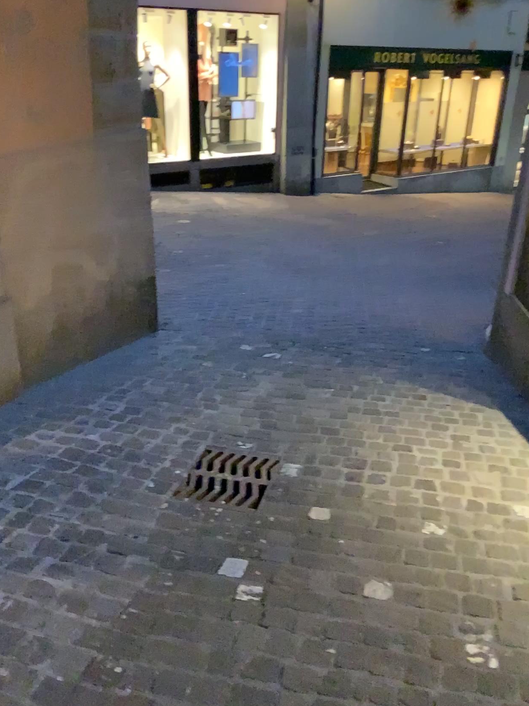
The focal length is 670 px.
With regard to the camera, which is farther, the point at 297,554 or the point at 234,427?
the point at 234,427

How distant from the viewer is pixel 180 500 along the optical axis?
270cm

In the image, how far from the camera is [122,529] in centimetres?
244

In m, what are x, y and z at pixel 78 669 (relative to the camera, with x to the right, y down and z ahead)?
(-0.50, 0.84, 1.79)

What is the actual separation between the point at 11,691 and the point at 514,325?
11.8 feet

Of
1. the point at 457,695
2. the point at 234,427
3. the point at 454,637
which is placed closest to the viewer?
the point at 457,695

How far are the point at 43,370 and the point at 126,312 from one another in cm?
91

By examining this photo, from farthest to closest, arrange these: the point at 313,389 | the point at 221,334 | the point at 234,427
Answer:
the point at 221,334
the point at 313,389
the point at 234,427

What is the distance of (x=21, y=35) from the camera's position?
3.07 metres

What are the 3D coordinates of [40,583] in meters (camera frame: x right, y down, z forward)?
(-0.70, 0.72, 2.10)

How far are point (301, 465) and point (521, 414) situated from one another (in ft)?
4.57

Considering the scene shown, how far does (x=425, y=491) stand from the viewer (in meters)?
2.78

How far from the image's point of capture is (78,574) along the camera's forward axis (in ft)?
7.09

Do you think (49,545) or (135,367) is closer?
(49,545)

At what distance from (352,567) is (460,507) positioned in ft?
2.03

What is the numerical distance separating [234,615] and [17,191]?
2.26m

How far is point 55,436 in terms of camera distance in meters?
3.06

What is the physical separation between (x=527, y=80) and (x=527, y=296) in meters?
1.34

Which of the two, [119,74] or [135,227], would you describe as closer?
[119,74]

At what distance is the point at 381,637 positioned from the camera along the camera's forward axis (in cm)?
194

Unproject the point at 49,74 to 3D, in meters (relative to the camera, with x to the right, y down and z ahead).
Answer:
(-1.06, -1.37, 3.32)

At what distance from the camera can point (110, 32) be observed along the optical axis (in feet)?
12.3

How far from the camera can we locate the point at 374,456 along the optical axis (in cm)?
309
